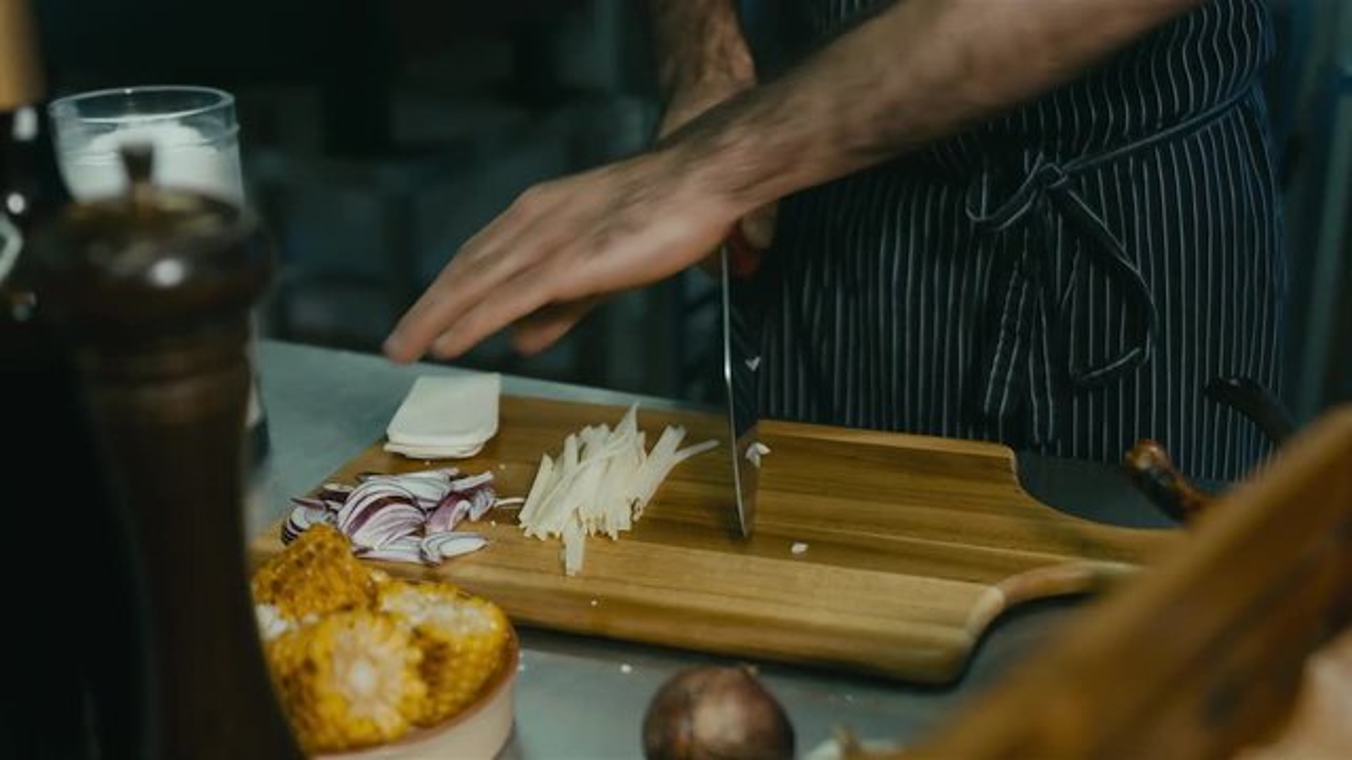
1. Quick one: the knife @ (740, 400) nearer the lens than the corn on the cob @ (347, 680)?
No.
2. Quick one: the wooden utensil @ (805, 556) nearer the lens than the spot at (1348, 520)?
No.
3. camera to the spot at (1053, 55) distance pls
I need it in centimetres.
120.0 centimetres.
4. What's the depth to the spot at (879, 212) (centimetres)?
139.6 centimetres.
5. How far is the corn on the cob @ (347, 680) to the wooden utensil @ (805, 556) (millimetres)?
293 millimetres.
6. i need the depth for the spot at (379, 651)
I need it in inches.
36.3 inches.
